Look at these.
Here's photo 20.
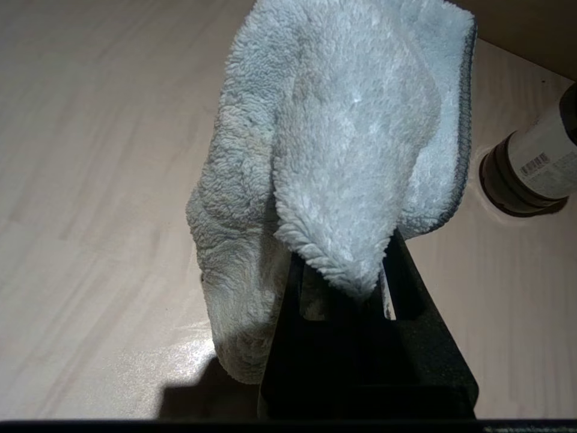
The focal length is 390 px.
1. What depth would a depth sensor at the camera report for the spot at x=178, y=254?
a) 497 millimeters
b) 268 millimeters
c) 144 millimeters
b
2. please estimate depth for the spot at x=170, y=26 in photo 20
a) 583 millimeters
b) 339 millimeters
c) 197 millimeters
b
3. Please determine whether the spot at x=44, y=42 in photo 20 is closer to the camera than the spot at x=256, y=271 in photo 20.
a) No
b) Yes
a
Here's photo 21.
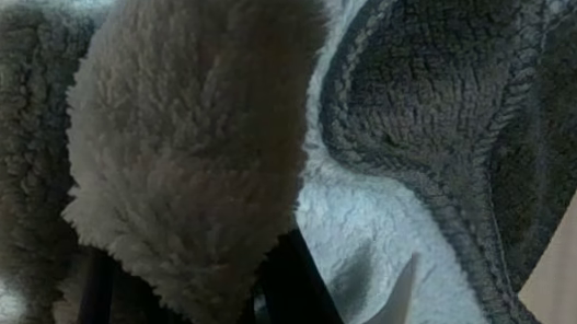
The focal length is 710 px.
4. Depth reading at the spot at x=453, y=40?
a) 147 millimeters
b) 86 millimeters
a
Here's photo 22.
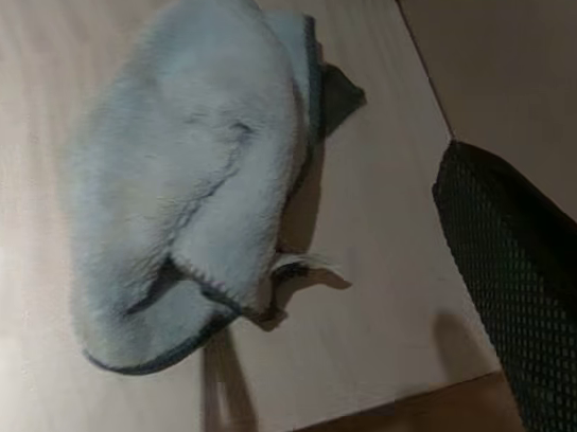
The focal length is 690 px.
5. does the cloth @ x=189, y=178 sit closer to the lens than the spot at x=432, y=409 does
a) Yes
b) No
a
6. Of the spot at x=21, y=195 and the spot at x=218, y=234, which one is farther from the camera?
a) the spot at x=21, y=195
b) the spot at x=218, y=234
a
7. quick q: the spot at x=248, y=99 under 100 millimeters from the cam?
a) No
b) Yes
a
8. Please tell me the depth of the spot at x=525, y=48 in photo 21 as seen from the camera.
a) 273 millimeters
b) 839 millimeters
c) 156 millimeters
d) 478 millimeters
c
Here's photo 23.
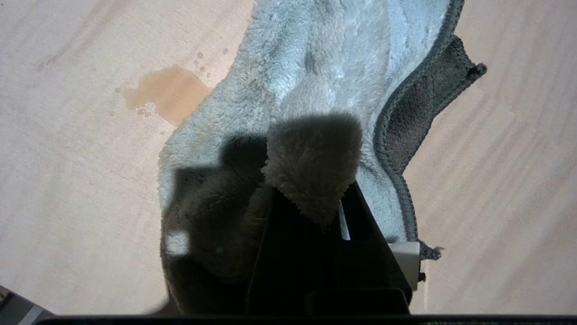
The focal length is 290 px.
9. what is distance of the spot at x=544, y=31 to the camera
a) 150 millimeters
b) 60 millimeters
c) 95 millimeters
a
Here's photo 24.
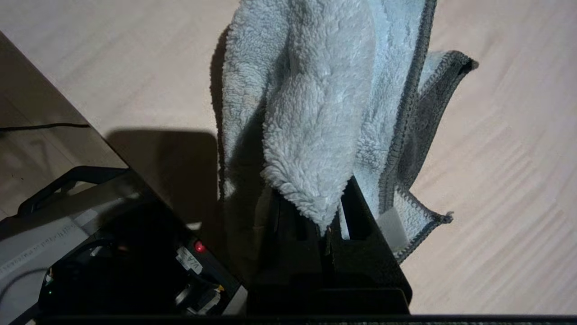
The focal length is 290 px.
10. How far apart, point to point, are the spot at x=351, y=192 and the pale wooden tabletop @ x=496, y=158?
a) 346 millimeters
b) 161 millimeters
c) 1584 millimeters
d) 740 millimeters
b
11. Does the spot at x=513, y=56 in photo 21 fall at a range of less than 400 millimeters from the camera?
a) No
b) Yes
b
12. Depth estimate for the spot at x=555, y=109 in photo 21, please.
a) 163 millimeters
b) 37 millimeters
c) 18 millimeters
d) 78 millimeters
a
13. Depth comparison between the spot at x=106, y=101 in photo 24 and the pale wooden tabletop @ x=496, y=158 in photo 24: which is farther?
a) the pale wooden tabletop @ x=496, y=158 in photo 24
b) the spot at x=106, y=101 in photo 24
a
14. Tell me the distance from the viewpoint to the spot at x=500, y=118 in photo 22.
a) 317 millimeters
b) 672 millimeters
a
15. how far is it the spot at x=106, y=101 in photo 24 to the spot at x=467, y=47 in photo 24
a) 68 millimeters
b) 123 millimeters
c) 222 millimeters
c
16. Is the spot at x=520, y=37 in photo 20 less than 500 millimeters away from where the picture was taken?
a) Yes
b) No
a
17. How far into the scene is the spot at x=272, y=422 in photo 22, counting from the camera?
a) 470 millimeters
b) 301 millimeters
b
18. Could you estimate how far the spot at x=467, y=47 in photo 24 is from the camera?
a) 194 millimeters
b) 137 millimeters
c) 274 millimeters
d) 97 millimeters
a
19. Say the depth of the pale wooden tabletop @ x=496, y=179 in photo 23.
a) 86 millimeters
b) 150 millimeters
b
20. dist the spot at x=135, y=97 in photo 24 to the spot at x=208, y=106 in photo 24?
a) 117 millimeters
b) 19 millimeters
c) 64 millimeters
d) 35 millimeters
d
